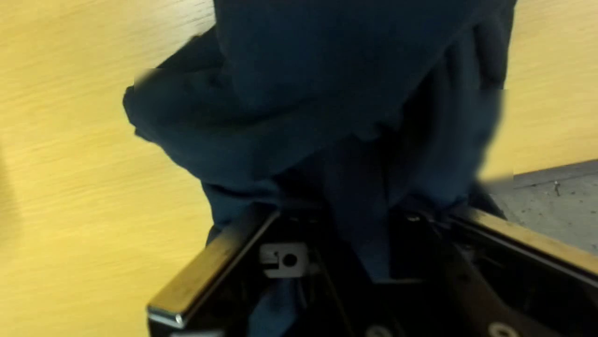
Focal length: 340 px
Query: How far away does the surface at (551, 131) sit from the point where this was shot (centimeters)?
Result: About 32.4 cm
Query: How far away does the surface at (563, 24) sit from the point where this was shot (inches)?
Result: About 10.8 in
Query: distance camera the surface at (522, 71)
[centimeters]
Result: About 29.6 cm
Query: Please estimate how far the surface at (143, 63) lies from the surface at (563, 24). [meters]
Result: About 0.353 m
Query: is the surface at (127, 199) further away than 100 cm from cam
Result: No
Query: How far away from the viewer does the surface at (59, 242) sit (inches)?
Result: About 16.7 in
